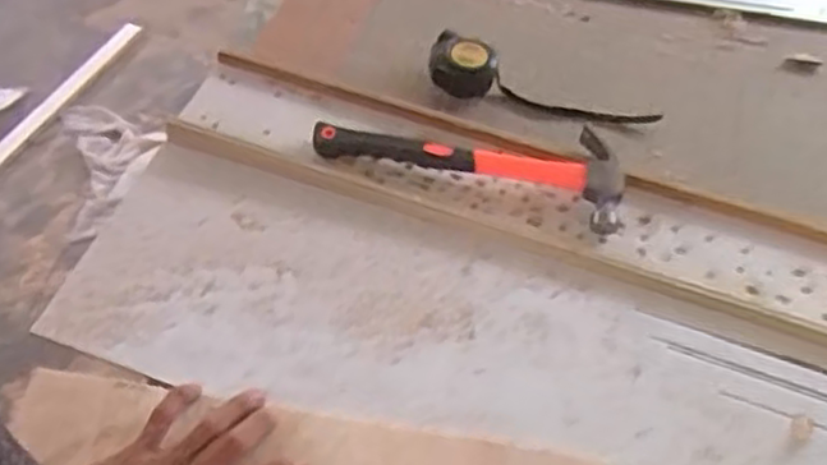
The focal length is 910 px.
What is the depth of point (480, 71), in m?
0.837
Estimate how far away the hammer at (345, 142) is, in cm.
80.2
